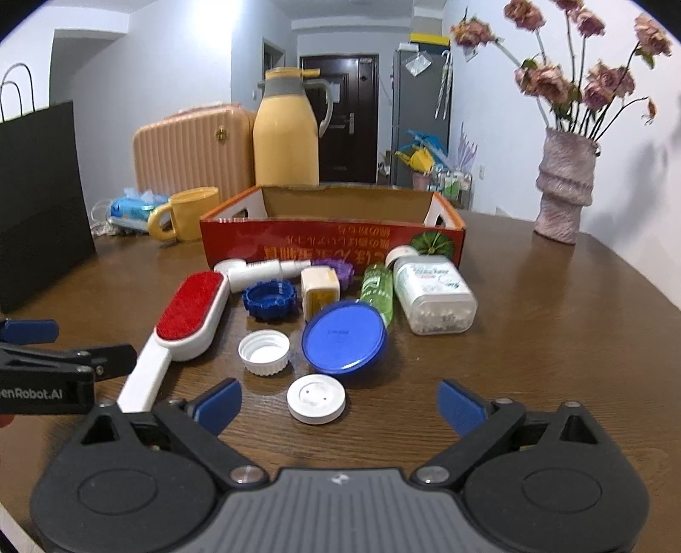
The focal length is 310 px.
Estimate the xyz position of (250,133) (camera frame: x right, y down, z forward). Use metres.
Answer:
(-0.189, -0.363, 0.572)

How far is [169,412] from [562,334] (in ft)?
1.153

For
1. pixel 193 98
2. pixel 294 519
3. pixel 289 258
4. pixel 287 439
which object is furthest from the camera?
pixel 193 98

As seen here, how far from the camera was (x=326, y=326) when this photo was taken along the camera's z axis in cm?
25.3

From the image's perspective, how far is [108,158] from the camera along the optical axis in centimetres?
257.8

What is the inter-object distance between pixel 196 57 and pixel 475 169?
103.62 inches

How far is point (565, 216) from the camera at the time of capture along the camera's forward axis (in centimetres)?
51.8

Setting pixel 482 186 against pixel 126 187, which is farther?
pixel 126 187

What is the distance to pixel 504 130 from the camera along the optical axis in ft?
4.211

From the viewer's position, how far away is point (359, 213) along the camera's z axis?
55.8 centimetres

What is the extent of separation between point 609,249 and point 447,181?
142.1 centimetres

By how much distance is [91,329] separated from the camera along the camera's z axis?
0.280 metres

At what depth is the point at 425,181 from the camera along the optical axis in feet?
7.961

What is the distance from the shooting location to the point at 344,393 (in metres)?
0.212

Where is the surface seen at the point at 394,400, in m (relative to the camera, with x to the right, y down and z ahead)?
(0.038, 0.067, 0.219)

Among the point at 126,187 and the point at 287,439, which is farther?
the point at 126,187

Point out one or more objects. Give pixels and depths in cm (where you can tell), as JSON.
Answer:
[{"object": "big blue lid", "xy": [344, 336], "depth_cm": 24.0}, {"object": "ridged white cap", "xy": [264, 346], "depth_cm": 24.9}, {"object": "green bottle", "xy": [378, 289], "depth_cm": 29.4}, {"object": "small white cap", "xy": [315, 399], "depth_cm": 20.8}, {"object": "pill bottle", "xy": [433, 295], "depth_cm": 26.8}, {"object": "dark blue cap", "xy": [270, 300]}]

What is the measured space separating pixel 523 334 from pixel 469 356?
7.7cm
